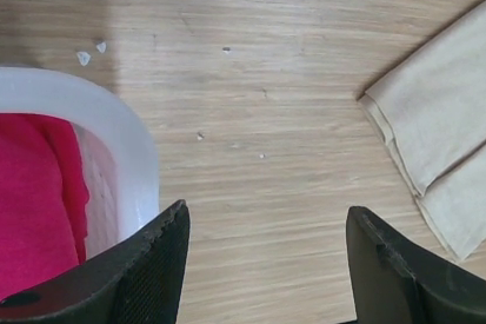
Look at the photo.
The TCP must translate sideways to align with the tan cloth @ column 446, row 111, by 127 mm right.
For the fingertips to be even with the tan cloth, the arm must advance 160 mm.
